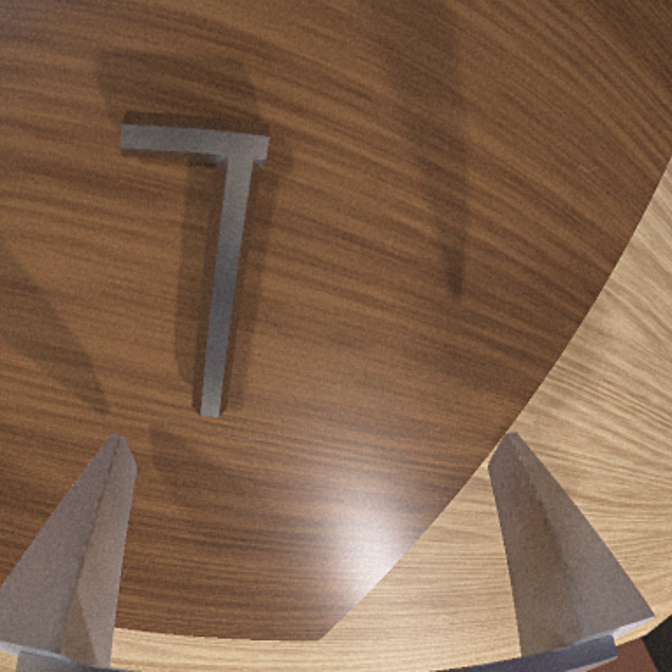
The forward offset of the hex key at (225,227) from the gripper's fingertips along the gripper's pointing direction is 0.6 inches.
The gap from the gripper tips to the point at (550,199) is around 3.7 inches.
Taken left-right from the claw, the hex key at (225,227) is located 0.9 inches to the left.
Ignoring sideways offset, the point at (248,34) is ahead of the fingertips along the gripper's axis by 1.2 inches.
